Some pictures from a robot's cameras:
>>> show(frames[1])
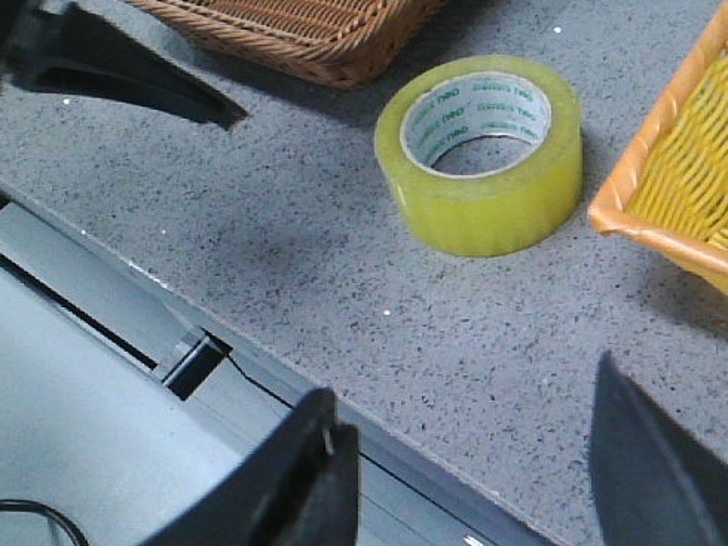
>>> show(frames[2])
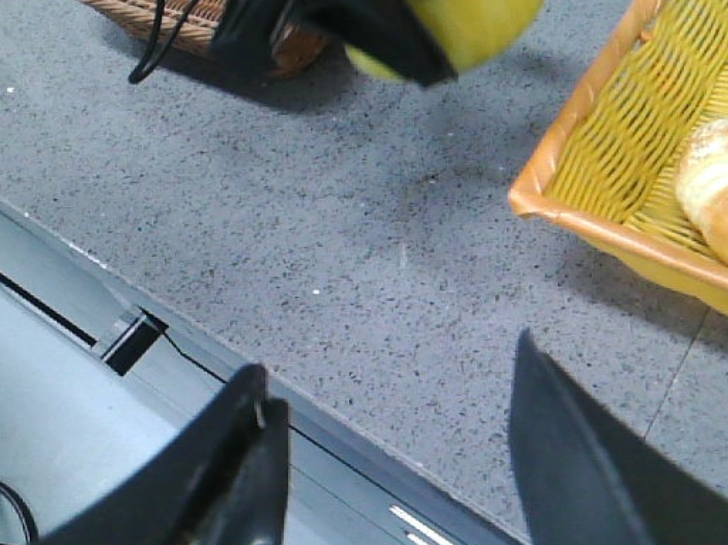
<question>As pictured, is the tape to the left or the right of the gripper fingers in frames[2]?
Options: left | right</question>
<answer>right</answer>
